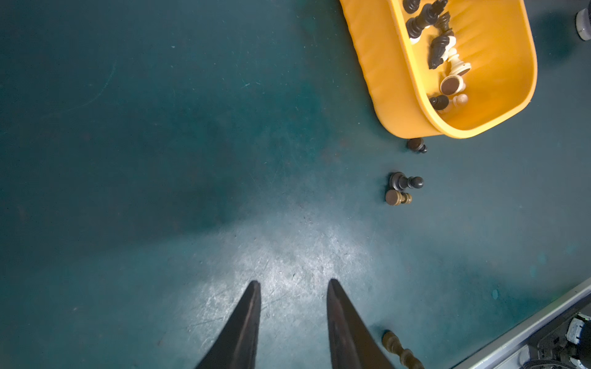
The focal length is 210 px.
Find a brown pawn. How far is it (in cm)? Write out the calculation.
Pixel: (397, 197)
Edge pixels: (385, 197), (412, 197)
Apparent size = 412 - 385 = 27 px
True size ≈ 2.8 cm
Depth = focal length · true size / apparent size = 210 · 2.8 / 27 = 21.8 cm
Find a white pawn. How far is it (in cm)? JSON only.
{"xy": [458, 101], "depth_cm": 23.0}
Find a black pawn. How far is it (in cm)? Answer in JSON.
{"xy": [425, 19], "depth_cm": 17.9}
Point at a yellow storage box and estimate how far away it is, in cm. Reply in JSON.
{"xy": [489, 25], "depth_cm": 22.0}
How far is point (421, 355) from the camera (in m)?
0.225
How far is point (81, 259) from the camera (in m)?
0.139
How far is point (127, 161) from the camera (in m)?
0.149
